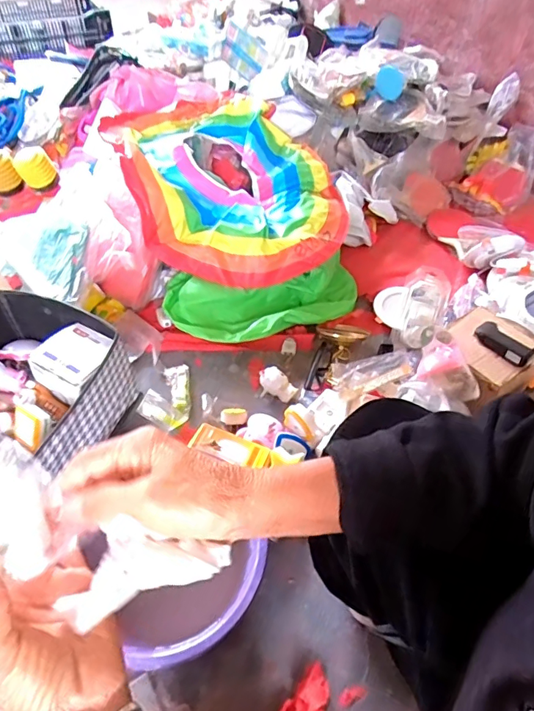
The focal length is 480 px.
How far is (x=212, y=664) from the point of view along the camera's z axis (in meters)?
0.683

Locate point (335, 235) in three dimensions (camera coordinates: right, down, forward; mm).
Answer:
(163, -288, 1130)

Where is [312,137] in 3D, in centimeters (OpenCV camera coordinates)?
(12.8, -61.6, 132.0)

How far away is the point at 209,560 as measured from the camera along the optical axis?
0.284m

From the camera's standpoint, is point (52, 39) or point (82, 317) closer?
point (82, 317)

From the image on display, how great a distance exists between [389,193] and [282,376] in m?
0.646

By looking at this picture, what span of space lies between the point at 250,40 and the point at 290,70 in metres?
0.183

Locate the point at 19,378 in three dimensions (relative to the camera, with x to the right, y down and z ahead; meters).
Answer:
(-0.474, 0.044, 0.914)

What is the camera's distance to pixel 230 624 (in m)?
0.641

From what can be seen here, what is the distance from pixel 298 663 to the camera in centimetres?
69.0

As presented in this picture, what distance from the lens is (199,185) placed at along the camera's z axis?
3.654ft

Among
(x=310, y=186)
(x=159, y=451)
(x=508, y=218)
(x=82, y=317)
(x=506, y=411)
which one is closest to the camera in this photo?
(x=159, y=451)

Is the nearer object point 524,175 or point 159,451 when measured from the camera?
point 159,451

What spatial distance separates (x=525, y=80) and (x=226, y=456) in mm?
1441

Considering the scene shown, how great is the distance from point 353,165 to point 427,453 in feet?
3.934

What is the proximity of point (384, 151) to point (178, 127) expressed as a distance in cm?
58.3

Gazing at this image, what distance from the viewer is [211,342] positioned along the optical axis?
40.36 inches

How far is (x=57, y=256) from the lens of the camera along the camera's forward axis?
3.445 ft

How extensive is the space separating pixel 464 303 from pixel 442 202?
435 millimetres

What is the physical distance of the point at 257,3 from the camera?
2118 millimetres

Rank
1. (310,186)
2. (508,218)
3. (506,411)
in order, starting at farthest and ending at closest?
(508,218), (310,186), (506,411)

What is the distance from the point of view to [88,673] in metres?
0.266
